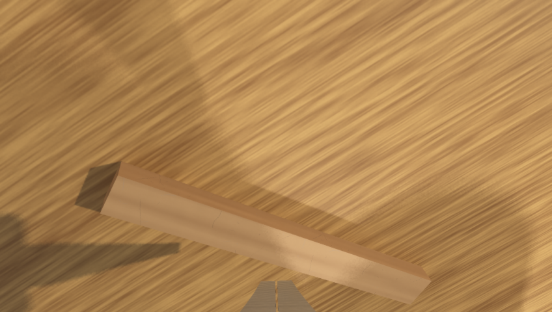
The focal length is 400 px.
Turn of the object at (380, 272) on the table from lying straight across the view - 31 degrees
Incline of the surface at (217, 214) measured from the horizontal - 0 degrees
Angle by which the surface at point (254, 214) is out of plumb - 0 degrees
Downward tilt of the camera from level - 58 degrees
